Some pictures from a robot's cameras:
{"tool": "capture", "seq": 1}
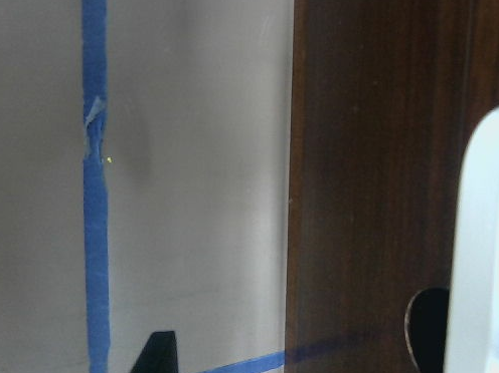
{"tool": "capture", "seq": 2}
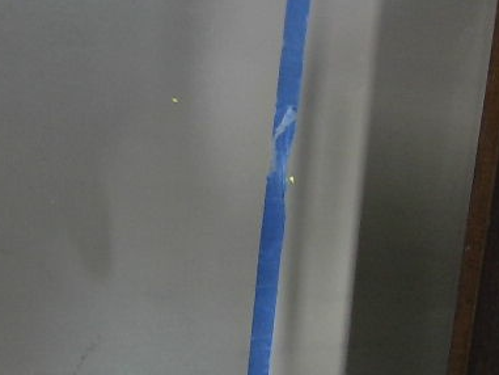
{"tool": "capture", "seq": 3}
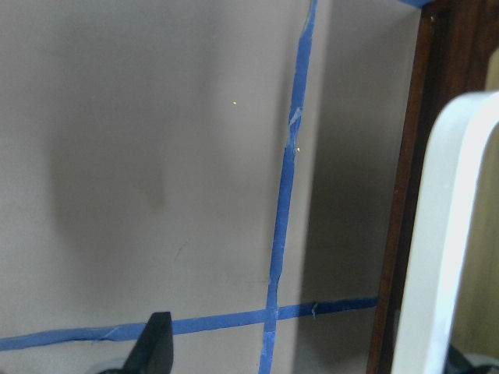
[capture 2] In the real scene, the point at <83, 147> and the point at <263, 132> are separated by 3 inches, point to point.
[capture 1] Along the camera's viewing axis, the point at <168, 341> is 6 inches out.
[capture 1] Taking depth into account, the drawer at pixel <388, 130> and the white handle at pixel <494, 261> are 4 inches apart.
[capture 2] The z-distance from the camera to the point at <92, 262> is 9 inches.
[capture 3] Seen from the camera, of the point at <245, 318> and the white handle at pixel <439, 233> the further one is the point at <245, 318>.
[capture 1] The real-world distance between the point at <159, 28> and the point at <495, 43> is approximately 6 inches.
